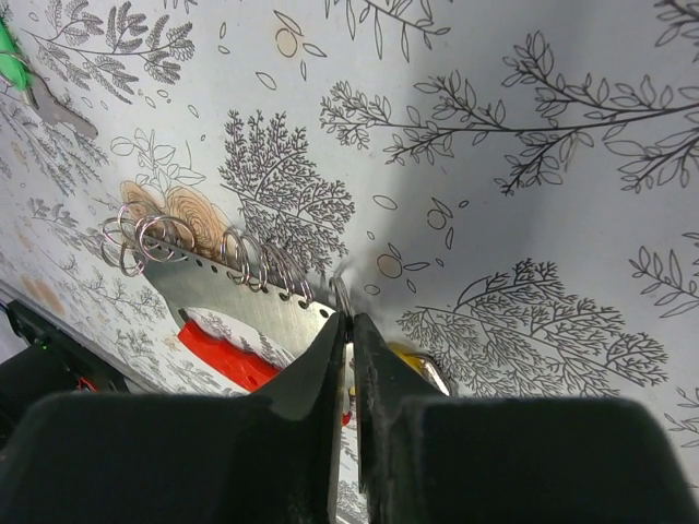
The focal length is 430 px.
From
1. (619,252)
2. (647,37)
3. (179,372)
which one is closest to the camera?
(647,37)

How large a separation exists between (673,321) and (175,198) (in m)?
0.183

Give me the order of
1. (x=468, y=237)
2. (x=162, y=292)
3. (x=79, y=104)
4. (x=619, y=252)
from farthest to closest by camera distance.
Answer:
(x=162, y=292), (x=79, y=104), (x=468, y=237), (x=619, y=252)

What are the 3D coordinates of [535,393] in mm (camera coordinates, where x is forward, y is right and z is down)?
(132, 57, 39)

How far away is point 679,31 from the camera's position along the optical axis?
74 mm

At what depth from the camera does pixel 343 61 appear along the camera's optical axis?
11.1 cm

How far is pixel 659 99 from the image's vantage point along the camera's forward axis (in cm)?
8.0

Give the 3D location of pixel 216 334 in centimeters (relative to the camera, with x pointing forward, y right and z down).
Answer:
(23.5, -7.5, 3.7)

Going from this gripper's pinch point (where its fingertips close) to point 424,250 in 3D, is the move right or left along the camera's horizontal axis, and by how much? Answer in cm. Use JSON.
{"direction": "right", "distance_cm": 2.2}

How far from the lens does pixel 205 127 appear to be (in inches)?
6.04

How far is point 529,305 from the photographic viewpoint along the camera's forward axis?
0.118 m

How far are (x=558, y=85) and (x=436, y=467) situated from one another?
8.5 centimetres

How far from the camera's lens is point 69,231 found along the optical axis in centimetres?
27.9

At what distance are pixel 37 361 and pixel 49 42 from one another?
344 millimetres

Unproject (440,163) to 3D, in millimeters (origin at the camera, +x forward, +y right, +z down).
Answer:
(111, 23, -27)

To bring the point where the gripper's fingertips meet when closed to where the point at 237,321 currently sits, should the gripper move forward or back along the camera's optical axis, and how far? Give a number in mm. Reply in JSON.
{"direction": "forward", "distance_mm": 64}

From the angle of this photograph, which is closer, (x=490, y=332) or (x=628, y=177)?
(x=628, y=177)

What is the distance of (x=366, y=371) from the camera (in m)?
0.096

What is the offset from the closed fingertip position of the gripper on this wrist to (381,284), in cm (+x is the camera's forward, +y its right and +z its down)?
(-0.4, 1.0, -1.3)

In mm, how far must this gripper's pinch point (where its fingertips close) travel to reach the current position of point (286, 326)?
48

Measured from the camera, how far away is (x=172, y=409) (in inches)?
1.33

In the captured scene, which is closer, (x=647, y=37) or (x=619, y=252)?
(x=647, y=37)

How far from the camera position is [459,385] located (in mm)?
149

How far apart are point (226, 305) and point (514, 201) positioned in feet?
0.485

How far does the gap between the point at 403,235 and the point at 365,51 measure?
0.051 meters

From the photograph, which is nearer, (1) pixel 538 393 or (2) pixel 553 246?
(2) pixel 553 246
